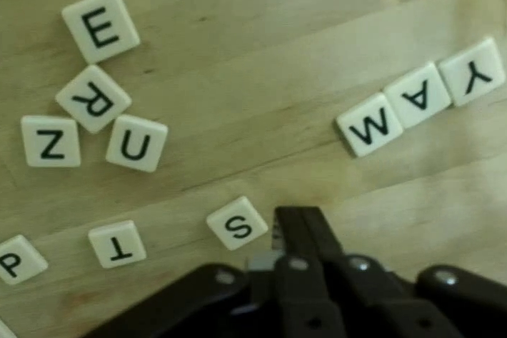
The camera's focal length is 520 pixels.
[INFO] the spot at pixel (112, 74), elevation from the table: 0.0 centimetres
